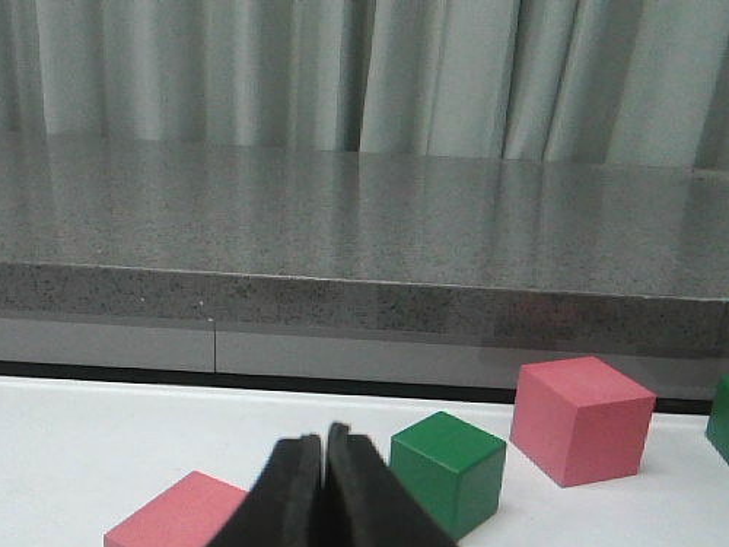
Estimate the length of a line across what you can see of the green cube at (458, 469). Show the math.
True size ≈ 7.0 cm
Edge pixels: (416, 422), (497, 511)
Size in pixels = sqrt((497 - 416)^2 + (511 - 422)^2) = 120 px
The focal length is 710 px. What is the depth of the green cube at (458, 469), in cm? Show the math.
Distance from the camera = focal length * true size / size in pixels = 710 * 7.0 / 120 = 41.4 cm
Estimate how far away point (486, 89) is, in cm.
109.3
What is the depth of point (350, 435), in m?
0.124
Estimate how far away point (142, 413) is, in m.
0.528
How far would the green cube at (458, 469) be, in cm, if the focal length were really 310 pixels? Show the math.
Distance from the camera = focal length * true size / size in pixels = 310 * 7.0 / 120 = 18.1 cm
